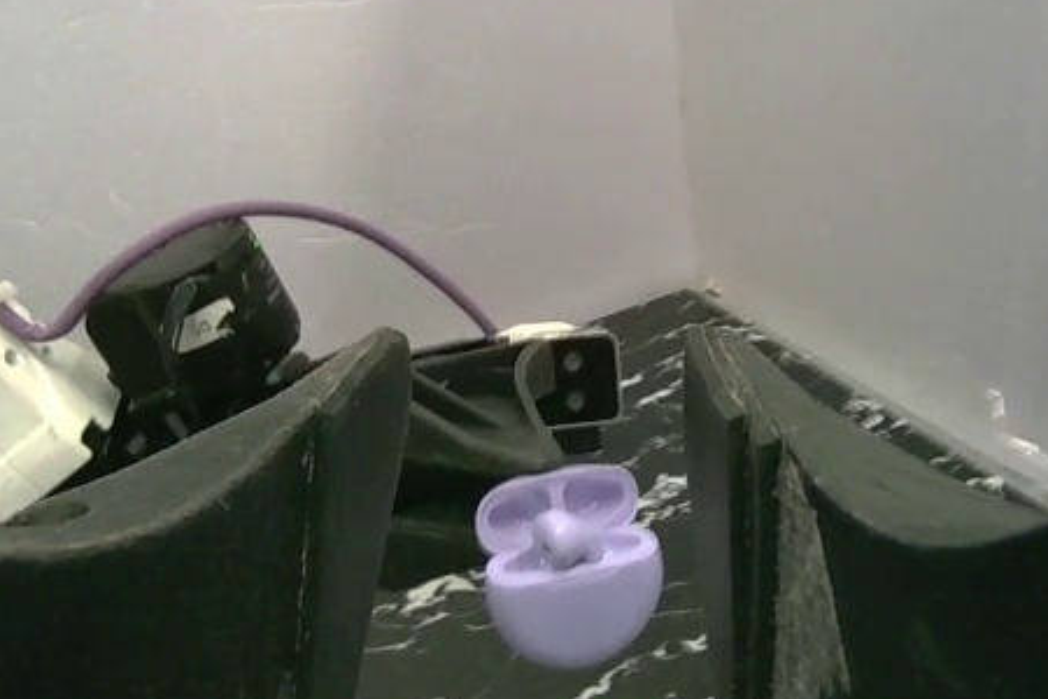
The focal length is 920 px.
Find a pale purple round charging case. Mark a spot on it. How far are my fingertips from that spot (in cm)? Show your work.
Where the fingertips would meet: pixel (545, 343), depth: about 14.9 cm
Pale purple round charging case: pixel (576, 569), depth: about 24.6 cm
Ahead = object depth - fingertip depth = 24.6 - 14.9 = 9.7 cm
Right of the fingertips: about 0.3 cm
Down from the fingertips: about 7.2 cm
Distance = sqrt(ahead^2 + right^2 + down^2) = sqrt(9.7^2 + 0.3^2 + 7.2^2) = 12.1 cm
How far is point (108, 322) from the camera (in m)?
0.339
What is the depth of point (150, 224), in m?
0.701
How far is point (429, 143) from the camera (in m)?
0.783
